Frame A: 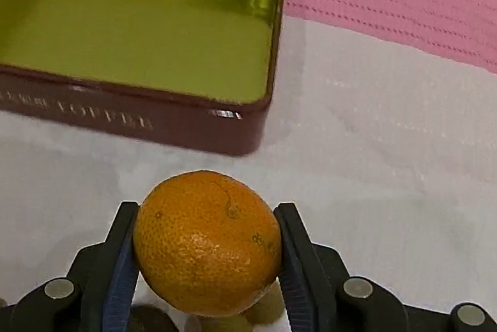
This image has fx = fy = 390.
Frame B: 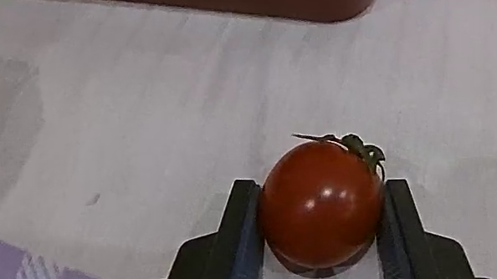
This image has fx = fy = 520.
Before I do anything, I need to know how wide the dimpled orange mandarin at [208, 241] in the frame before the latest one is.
37 millimetres
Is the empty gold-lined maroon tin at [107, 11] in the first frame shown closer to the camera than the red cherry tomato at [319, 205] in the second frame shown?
no
